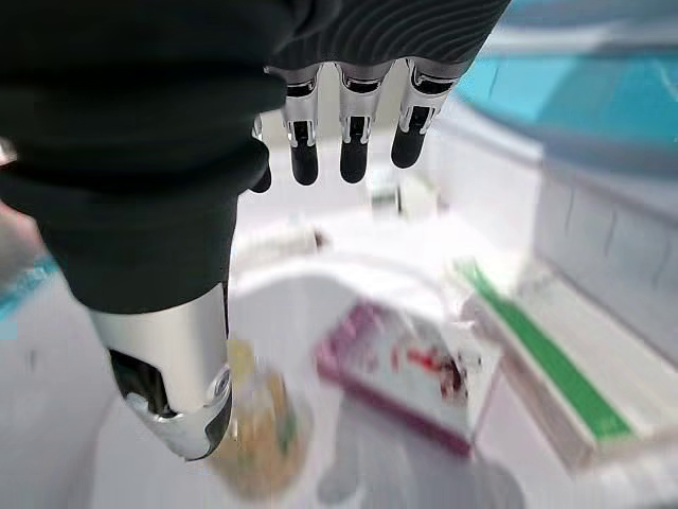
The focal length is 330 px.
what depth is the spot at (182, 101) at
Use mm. Looks like 42 millimeters.
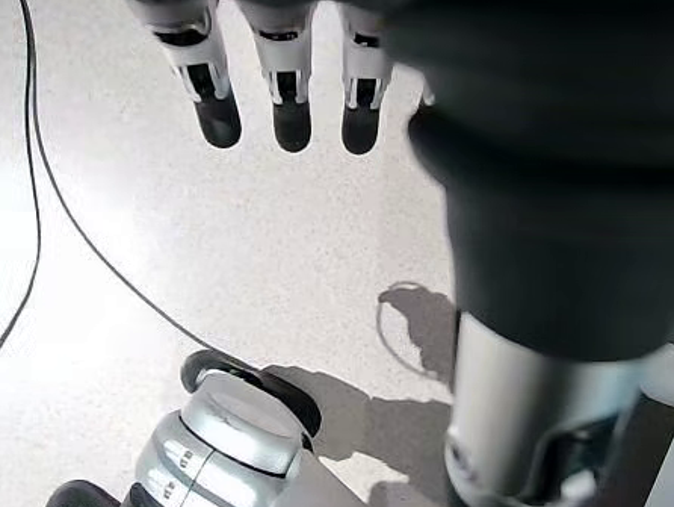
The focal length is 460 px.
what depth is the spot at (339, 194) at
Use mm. Looks like 722 millimeters.
